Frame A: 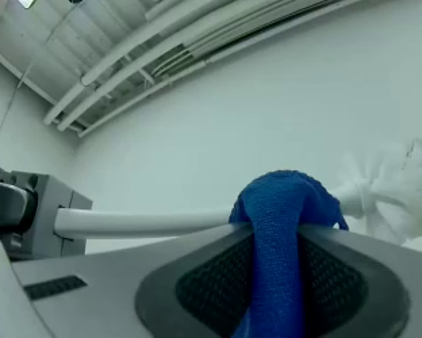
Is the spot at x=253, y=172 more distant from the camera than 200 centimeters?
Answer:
no
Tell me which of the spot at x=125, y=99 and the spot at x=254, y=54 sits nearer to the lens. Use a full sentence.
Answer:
The spot at x=125, y=99 and the spot at x=254, y=54 differ in depth, and the closer of them is the spot at x=254, y=54.
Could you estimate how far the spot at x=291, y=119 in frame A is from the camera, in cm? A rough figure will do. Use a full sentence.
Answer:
The photo places the spot at x=291, y=119 in frame A at a depth of 94 centimeters.
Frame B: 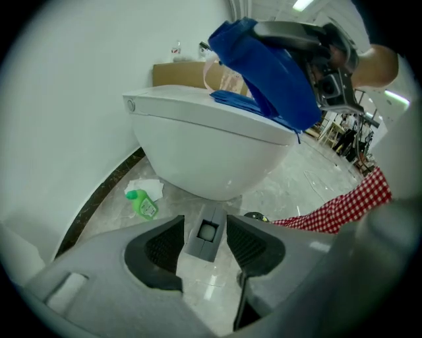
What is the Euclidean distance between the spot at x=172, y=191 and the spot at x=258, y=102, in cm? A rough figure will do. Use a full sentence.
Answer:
The distance of the spot at x=172, y=191 from the spot at x=258, y=102 is about 60 centimeters.
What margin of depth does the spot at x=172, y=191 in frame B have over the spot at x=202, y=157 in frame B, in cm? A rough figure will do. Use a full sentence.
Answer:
Subtracting the depth of the spot at x=202, y=157 in frame B from that of the spot at x=172, y=191 in frame B gives 25 centimeters.
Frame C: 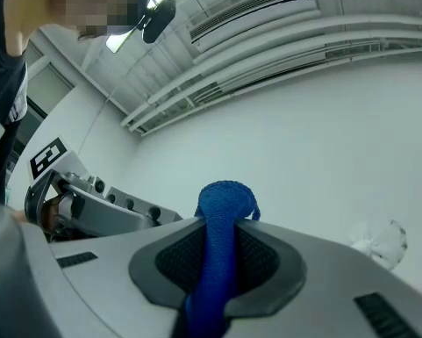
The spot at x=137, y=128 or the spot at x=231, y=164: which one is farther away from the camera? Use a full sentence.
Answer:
Of the two, the spot at x=137, y=128 and the spot at x=231, y=164, the farther is the spot at x=137, y=128.
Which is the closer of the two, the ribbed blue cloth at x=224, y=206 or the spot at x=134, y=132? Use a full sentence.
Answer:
In the depth comparison of the ribbed blue cloth at x=224, y=206 and the spot at x=134, y=132, the closer one is the ribbed blue cloth at x=224, y=206.
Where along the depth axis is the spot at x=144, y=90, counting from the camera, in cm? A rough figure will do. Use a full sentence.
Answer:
The range from the camera to the spot at x=144, y=90 is 184 centimeters.
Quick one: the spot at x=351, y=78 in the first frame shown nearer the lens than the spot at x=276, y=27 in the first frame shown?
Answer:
yes
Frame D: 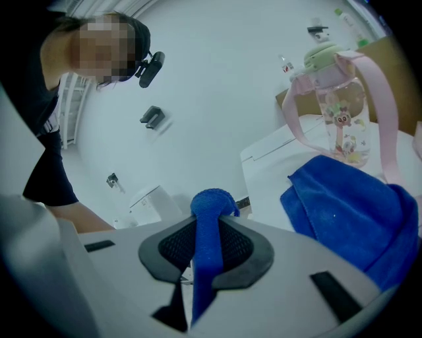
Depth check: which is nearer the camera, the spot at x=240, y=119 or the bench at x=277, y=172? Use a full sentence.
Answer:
Looking at the spot at x=240, y=119 and the bench at x=277, y=172, the camera sits closer to the bench at x=277, y=172.
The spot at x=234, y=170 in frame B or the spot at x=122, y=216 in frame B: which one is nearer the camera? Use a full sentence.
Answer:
In the comparison between the spot at x=234, y=170 in frame B and the spot at x=122, y=216 in frame B, the closer to the camera is the spot at x=234, y=170 in frame B.
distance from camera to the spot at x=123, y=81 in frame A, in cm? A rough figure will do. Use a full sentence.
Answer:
The spot at x=123, y=81 in frame A appears at a camera distance of 218 centimeters.
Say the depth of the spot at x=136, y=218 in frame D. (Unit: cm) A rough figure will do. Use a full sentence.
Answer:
The z-distance from the camera to the spot at x=136, y=218 in frame D is 73 centimeters.
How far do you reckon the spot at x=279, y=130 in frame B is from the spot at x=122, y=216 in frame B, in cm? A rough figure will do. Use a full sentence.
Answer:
The direct distance between the spot at x=279, y=130 in frame B and the spot at x=122, y=216 in frame B works out to 78 centimeters.
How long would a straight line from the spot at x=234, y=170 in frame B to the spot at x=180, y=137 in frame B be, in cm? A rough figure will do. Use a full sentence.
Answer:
The spot at x=234, y=170 in frame B and the spot at x=180, y=137 in frame B sit about 21 centimeters from each other.
